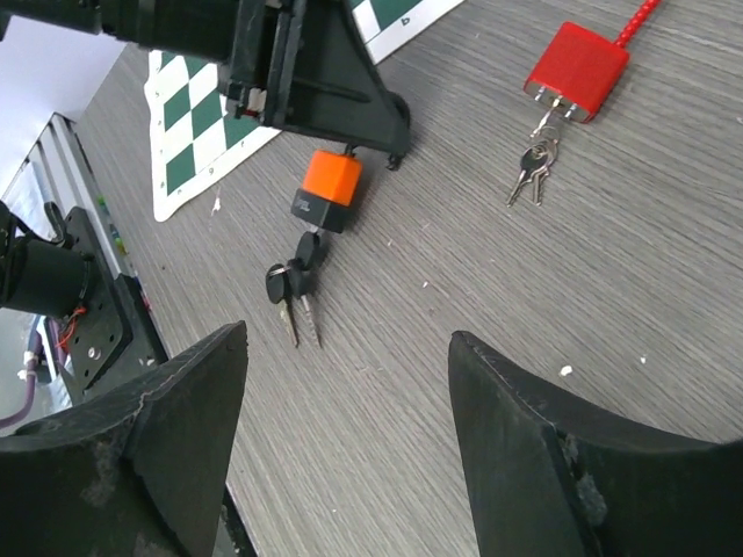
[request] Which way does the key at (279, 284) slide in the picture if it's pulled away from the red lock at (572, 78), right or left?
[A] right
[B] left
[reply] [B] left
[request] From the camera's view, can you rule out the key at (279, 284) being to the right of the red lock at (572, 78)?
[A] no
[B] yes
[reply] [B] yes
